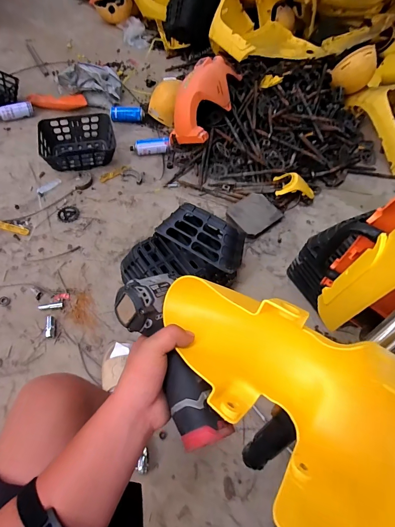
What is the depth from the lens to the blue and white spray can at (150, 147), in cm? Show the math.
Opposite edges: (131, 148), (170, 145)
Actual size across the view ≈ 18.1 cm
Apparent size = √((170 - 131)² + (148 - 145)²) = 39 px
Focal length ≈ 310 px
Depth = focal length × actual size / apparent size = 310 × 18.1 / 39 = 143.9 cm
